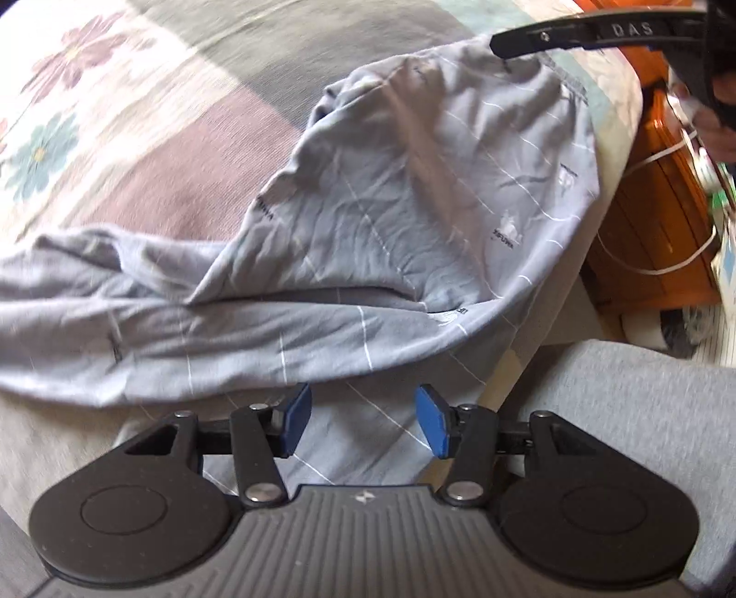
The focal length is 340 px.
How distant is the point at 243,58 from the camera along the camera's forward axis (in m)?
0.19

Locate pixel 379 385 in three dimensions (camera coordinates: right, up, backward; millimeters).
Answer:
(9, -43, -194)

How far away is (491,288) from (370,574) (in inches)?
8.24

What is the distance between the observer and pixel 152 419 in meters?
0.15

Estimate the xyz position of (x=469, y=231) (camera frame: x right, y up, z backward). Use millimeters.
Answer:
(72, 54, -223)

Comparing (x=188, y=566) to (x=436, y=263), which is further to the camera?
(x=436, y=263)

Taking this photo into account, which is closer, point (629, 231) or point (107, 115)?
point (107, 115)

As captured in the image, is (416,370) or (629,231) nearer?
(416,370)

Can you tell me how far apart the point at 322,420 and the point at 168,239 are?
133 millimetres

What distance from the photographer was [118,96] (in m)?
0.16

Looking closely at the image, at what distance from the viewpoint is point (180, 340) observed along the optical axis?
0.521ft

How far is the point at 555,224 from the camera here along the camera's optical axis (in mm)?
239

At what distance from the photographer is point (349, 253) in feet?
0.64

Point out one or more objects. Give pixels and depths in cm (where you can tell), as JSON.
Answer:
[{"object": "wooden cabinet", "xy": [652, 221], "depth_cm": 53.0}, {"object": "white cable", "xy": [663, 272]}]

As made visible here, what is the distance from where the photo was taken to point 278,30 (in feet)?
0.66

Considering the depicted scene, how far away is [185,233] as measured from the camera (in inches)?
6.81

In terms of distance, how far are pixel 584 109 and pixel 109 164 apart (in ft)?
1.39

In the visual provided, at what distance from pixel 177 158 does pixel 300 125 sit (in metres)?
0.08
